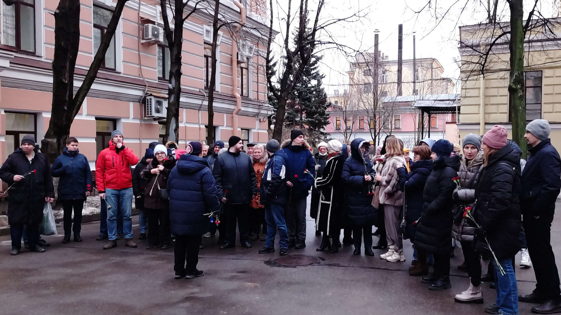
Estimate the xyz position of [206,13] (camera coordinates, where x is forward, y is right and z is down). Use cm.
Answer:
(1925, -292, -569)

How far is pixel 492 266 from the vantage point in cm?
548

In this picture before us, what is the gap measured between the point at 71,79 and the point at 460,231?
8.95 meters

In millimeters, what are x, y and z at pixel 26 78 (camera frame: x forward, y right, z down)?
(12656, -6566, -2040)

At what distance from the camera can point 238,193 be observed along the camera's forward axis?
8312mm

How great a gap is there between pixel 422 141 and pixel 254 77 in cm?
1724

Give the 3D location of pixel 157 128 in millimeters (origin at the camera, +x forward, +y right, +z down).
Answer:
(17531, -4419, -1046)

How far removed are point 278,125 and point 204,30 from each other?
215 inches

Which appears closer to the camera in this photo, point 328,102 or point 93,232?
point 93,232

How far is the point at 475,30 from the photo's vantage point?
67.7 ft

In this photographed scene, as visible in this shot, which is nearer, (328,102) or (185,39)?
(185,39)

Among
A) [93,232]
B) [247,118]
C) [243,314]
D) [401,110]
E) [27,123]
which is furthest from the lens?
[401,110]

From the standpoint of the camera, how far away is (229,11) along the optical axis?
66.8 ft

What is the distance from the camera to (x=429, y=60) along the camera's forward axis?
65.1 meters

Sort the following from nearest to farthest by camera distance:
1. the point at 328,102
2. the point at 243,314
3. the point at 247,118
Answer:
the point at 243,314 → the point at 247,118 → the point at 328,102

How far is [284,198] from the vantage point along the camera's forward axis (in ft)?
25.8

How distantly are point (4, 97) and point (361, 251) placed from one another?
9.69m

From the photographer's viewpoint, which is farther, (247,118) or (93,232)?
(247,118)

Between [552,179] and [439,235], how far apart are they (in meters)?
1.36

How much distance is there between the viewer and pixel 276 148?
8.78 m

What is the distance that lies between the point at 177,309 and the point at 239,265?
2022 millimetres

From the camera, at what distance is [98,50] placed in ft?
37.4

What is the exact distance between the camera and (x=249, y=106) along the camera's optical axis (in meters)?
23.1
